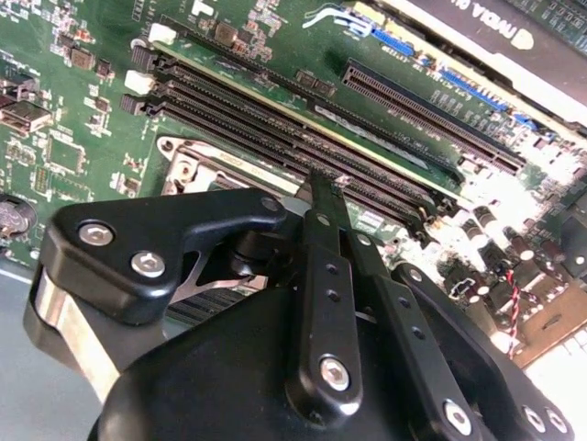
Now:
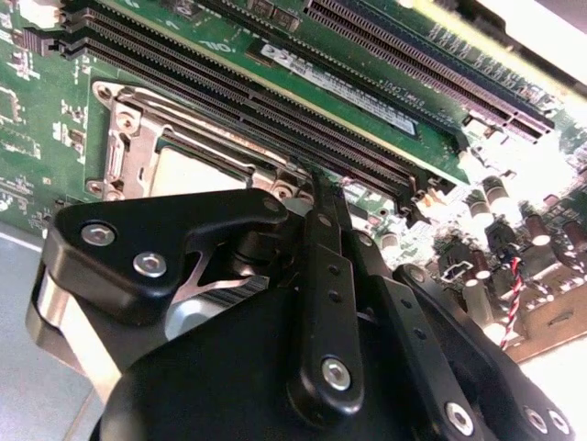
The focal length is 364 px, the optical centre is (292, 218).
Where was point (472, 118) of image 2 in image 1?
[465, 159]
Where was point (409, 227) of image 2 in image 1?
[422, 249]
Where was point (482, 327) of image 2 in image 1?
[489, 337]
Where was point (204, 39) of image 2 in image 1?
[279, 100]
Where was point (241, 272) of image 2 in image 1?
on the gripper
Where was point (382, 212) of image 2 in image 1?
[395, 241]
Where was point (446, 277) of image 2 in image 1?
[453, 294]
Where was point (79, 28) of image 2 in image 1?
[163, 94]
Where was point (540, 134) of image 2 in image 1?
[517, 168]
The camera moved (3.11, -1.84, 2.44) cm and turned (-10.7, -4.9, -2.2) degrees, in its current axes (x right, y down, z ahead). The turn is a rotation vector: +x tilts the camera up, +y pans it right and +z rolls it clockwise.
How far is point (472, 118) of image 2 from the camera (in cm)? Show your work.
Same point in image 1: (465, 159)
Lens distortion: small
Corrected for the turn = (465, 159) rotated by (10.7, 4.9, 2.2) degrees = (519, 90)
Disparity in x = 519 - 472 = 47 px
Pixels from centre = 519 - 292 = 227 px
Depth = (focal length * move right - pixels from centre * move ahead) / disparity = (364 * 3.11 - 227 * 2.44) / 47 = (1132.04 - 553.88) / 47 = 578.16 / 47 = 12.3 cm
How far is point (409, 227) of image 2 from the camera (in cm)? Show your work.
Same point in image 1: (422, 249)
Lens distortion: small
Corrected for the turn = (422, 249) rotated by (10.7, 4.9, 2.2) degrees = (458, 186)
Disparity in x = 458 - 409 = 49 px
Pixels from centre = 458 - 292 = 166 px
Depth = (focal length * move right - pixels from centre * move ahead) / disparity = (364 * 3.11 - 166 * 2.44) / 49 = (1132.04 - 405.04) / 49 = 727 / 49 = 14.8 cm
